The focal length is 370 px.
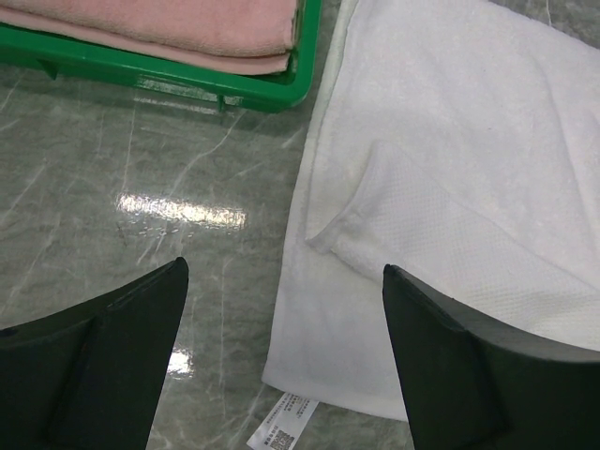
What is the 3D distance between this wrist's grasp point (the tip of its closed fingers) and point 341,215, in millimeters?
153

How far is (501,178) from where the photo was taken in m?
0.33

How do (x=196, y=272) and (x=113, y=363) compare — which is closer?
(x=113, y=363)

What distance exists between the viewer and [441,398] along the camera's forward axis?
0.289ft

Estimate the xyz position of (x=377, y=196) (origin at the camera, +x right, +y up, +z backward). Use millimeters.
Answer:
(64, 25, -298)

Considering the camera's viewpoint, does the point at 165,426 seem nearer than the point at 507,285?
Yes

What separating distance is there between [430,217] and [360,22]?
0.18 metres

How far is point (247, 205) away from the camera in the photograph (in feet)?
0.99

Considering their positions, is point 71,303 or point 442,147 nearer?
point 71,303

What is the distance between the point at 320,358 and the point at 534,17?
0.40 metres

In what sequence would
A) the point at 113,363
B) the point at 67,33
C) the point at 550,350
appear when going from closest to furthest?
the point at 550,350 < the point at 113,363 < the point at 67,33

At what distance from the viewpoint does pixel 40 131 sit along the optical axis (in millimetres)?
279

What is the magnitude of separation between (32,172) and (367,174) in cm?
25.9

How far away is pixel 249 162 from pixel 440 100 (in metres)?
0.18

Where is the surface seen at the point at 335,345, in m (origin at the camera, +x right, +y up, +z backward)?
(0.030, -0.098, -0.303)

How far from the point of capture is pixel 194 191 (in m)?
0.29

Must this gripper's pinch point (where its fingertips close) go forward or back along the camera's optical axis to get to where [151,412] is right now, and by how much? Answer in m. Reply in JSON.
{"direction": "back", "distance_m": 0.033}

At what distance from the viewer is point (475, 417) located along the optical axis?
71 mm

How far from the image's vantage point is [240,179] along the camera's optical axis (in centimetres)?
30.2

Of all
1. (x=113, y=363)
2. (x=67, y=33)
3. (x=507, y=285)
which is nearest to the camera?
(x=113, y=363)

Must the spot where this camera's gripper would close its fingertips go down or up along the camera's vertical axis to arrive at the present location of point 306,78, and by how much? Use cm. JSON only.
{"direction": "up", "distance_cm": 12.2}

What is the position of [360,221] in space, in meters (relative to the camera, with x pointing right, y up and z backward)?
(0.049, 0.005, -0.292)

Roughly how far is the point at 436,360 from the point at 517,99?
33.8 centimetres

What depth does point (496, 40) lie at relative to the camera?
0.34 m

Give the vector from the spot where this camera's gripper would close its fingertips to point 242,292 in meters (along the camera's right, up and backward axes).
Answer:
(-0.039, -0.034, -0.146)

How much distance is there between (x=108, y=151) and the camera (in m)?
0.29

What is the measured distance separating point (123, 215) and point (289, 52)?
0.18 meters
